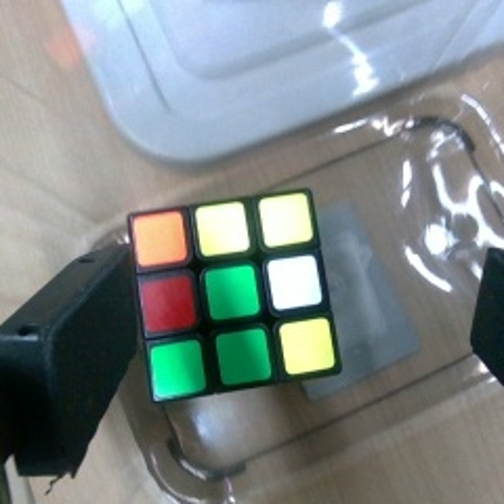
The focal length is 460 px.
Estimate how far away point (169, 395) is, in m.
0.127
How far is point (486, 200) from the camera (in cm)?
20.1
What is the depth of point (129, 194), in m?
0.199
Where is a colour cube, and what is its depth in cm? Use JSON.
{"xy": [236, 320], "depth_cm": 13.1}
